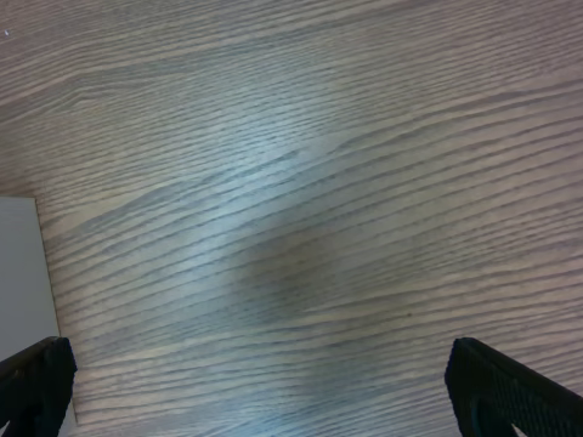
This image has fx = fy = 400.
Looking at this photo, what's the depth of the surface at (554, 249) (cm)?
31.2 cm
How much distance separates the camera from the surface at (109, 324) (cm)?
29.7 cm
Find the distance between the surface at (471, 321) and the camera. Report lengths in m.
0.310 m
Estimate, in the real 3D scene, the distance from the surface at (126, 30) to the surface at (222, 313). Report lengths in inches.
9.1 in
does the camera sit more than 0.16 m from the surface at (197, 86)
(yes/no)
Yes
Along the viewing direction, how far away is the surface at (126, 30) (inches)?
11.5 in
